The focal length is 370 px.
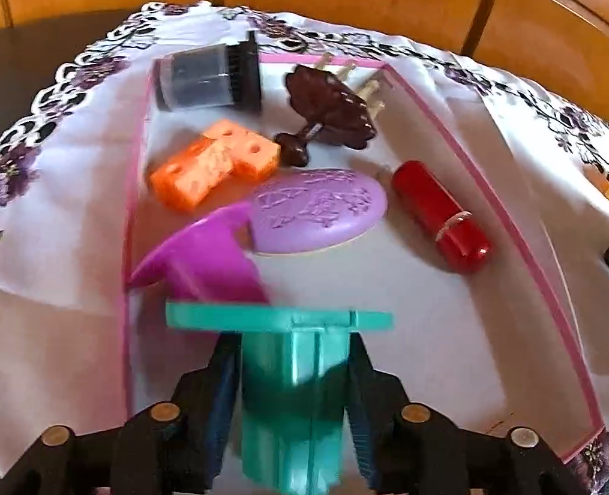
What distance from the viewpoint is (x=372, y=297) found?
6.78 inches

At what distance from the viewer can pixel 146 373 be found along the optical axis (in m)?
0.12

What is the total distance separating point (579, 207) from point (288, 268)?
29.5cm

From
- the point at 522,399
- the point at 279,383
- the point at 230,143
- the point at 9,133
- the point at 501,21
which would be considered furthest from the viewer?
the point at 501,21

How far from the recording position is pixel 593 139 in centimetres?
38.8

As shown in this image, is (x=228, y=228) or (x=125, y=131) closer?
(x=228, y=228)

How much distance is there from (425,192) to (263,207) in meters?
0.09

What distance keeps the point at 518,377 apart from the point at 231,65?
0.797ft

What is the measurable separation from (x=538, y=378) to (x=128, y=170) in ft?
0.84

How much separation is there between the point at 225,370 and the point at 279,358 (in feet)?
0.05

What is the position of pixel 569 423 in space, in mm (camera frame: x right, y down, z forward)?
(129, 85, 130)

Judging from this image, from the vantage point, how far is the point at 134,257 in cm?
14.2

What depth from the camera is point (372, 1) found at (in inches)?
16.87

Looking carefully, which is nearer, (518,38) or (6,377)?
(6,377)

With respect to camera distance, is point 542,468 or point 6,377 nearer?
point 542,468

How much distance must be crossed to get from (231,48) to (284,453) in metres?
0.22

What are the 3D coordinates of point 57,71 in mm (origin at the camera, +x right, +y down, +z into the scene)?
(-236, -171, 266)

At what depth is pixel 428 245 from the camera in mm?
197

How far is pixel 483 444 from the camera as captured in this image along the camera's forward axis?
69mm

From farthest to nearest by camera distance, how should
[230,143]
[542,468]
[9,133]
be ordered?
[9,133]
[230,143]
[542,468]

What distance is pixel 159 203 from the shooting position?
176mm

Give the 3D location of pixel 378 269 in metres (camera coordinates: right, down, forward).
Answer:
(0.037, 0.011, 0.182)

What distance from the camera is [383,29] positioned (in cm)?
46.3
